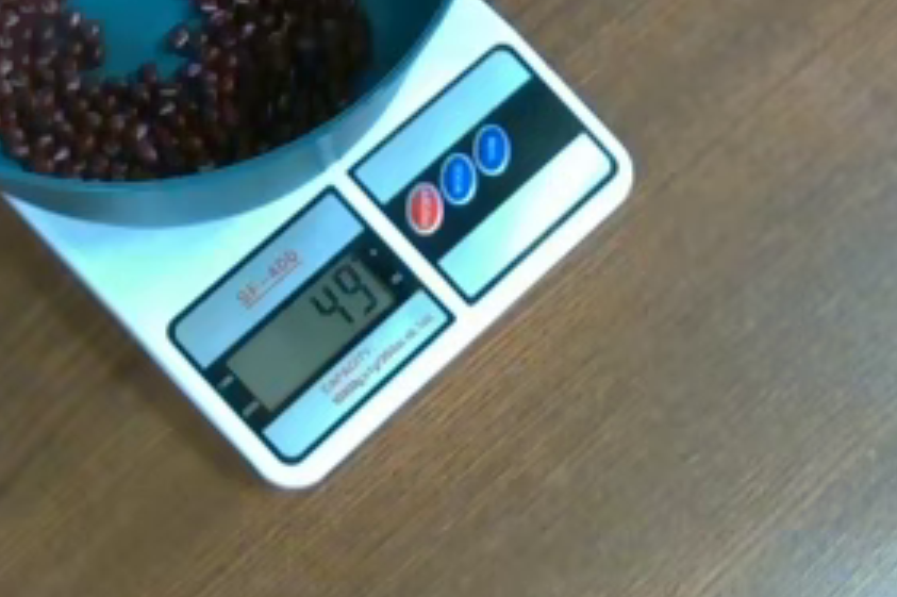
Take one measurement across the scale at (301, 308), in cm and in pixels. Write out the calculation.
Actual size: about 15.4 cm
Edges: (152, 353), (509, 25)
Apparent size = sqrt((509 - 152)^2 + (353 - 25)^2) = 485 px
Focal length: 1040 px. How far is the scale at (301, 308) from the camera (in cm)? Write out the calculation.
Distance = focal length * actual size / apparent size = 1040 * 15.4 / 485 = 33.0 cm
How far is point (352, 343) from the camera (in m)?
0.311
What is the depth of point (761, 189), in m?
0.342
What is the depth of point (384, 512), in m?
0.317
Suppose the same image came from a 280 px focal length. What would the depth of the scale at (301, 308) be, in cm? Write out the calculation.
Distance = focal length * actual size / apparent size = 280 * 15.4 / 485 = 8.9 cm
